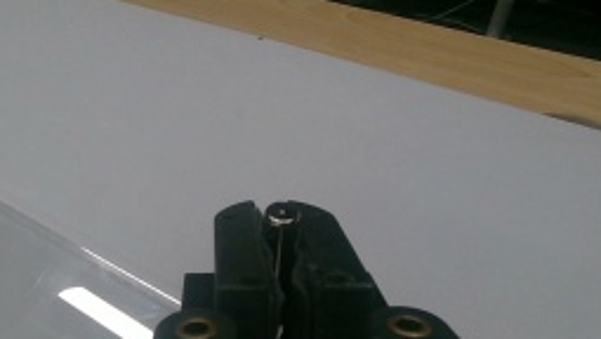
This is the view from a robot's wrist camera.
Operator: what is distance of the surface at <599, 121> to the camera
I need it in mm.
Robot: Approx. 268 mm
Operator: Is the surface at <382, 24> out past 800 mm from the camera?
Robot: No
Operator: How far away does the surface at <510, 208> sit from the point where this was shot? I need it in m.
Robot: Approx. 0.191 m
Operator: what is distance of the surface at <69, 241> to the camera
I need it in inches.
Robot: Approx. 6.5 in
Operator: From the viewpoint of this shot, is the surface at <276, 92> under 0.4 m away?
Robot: Yes
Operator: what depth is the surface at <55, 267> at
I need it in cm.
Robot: Approx. 15.6 cm
